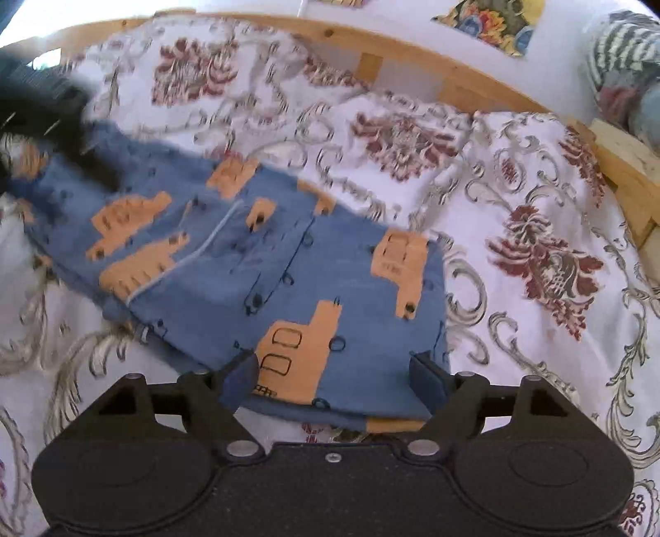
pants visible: Yes.
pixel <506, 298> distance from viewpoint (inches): 9.6
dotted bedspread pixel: Not in view.
